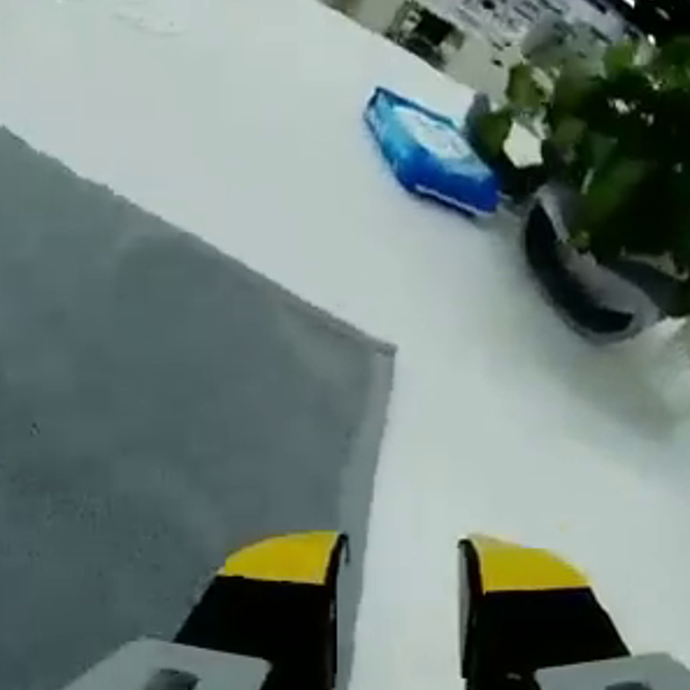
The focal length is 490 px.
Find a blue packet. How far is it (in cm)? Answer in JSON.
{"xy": [428, 154], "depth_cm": 43.8}
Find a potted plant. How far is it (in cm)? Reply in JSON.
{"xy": [677, 198], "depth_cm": 32.8}
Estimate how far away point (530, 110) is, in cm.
47.7
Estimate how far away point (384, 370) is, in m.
0.268
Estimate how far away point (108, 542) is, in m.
0.133
